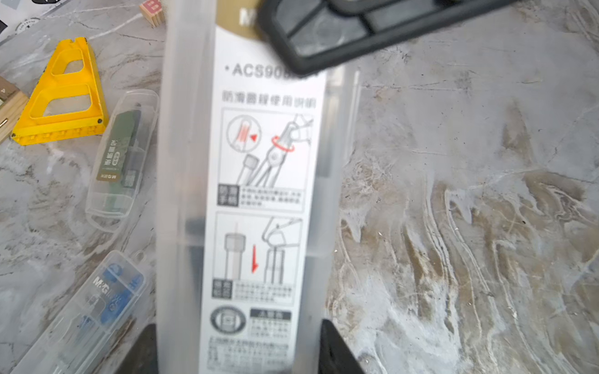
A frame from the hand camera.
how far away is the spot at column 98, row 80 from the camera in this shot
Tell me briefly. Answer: The spot at column 98, row 80 sits about 302mm away.
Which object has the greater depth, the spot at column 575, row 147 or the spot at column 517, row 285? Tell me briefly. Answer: The farther one is the spot at column 575, row 147.
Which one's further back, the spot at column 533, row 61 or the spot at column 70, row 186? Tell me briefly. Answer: The spot at column 533, row 61 is more distant.
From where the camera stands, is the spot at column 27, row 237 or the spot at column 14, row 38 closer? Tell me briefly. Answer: I'd say the spot at column 27, row 237.
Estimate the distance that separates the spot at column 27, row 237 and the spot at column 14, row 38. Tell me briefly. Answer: Around 263mm, point to point.
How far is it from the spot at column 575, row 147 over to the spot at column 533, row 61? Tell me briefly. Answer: 97mm or so.
